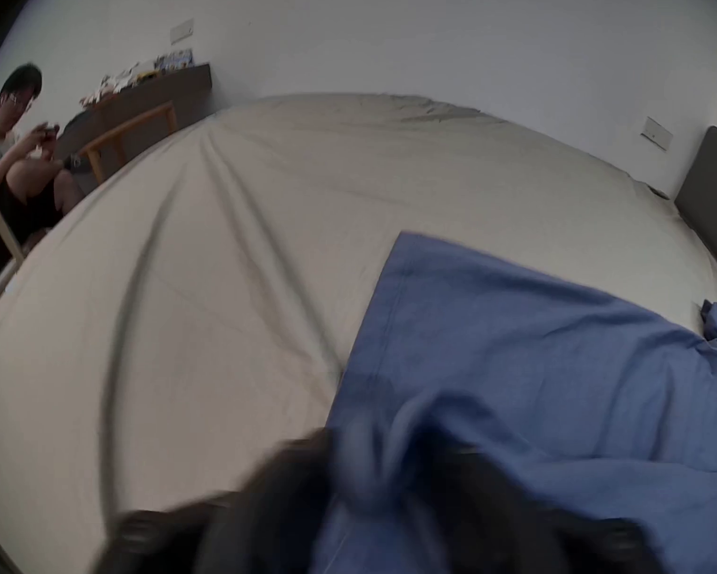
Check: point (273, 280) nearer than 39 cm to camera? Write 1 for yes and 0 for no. 1
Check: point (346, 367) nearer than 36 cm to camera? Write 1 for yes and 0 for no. 1
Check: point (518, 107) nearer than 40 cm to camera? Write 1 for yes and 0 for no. 0
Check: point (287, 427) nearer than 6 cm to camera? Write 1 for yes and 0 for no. 0
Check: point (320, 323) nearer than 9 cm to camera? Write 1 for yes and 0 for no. 0
